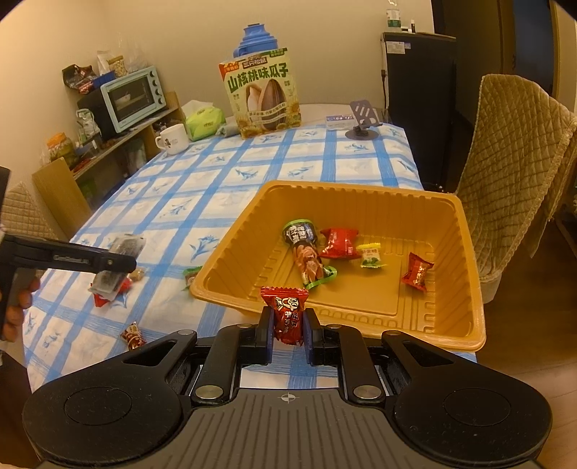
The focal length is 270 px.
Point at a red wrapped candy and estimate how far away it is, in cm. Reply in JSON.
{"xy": [287, 314], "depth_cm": 13.2}
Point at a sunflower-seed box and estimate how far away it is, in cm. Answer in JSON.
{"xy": [261, 97], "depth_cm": 67.8}
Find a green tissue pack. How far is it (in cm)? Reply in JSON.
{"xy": [204, 123], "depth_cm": 83.0}
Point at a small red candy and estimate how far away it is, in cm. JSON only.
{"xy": [134, 336], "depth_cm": 28.3}
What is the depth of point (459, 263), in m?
0.239
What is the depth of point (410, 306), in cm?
27.5
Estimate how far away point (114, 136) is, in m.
1.124
